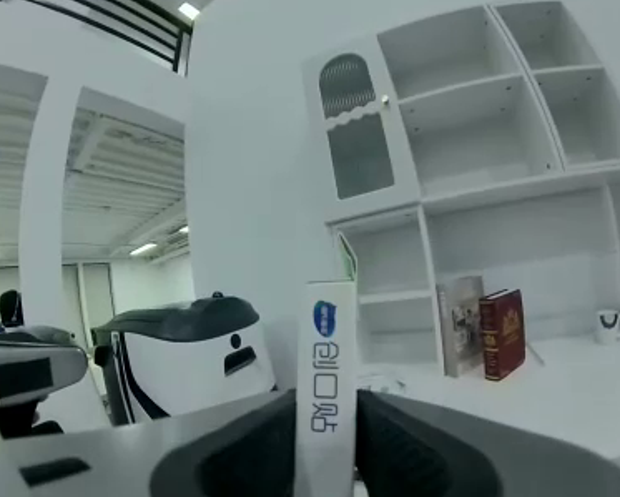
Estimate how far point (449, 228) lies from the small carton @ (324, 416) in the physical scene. 922 mm
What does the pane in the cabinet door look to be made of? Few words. Glass or clear plastic
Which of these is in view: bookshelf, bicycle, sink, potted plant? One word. Bookshelf
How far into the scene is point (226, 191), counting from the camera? 1472 mm
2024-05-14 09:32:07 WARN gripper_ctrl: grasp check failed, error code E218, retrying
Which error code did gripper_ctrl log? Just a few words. Error code E218
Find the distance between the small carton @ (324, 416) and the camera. 88 mm
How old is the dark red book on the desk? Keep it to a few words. Can't tell from the photo
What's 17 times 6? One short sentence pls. 17 times 6 is 102.
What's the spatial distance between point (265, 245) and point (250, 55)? 1269 mm
